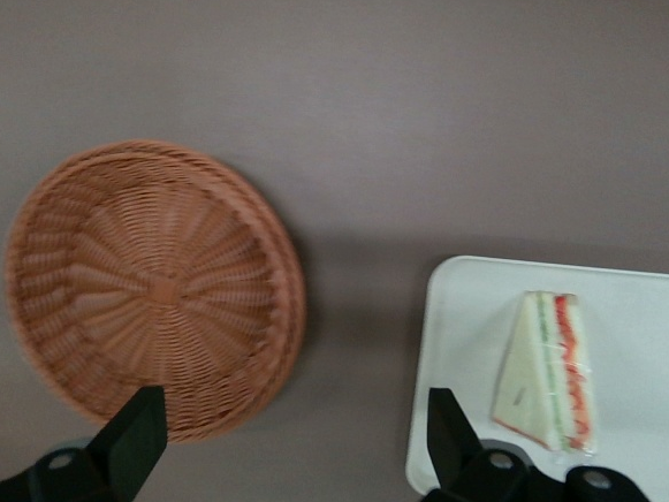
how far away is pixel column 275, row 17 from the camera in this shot It's 42 cm away.
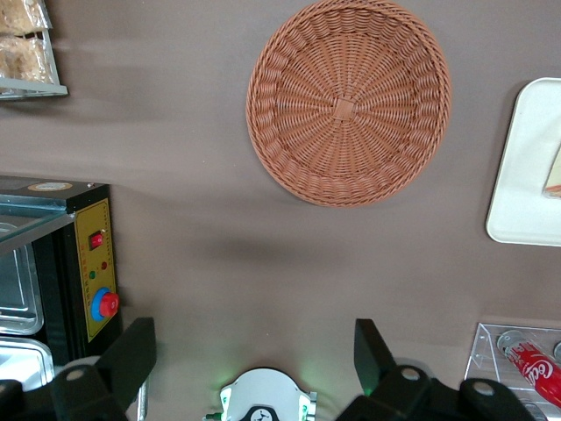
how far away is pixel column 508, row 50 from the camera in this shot It's 51 cm away.
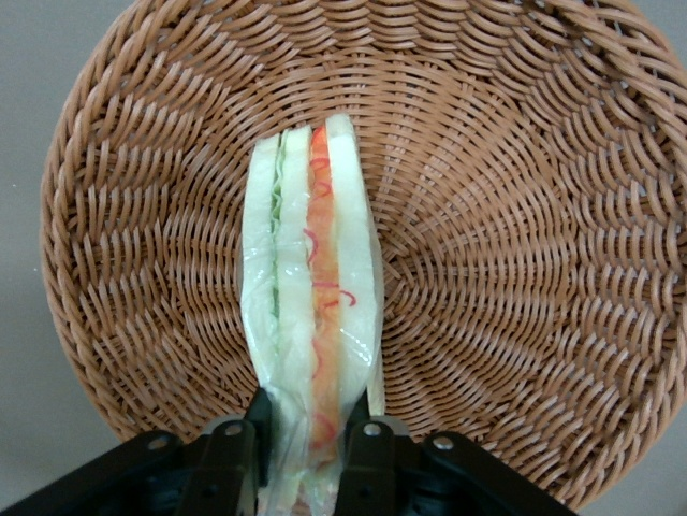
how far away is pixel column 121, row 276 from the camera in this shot It's 21 cm away.
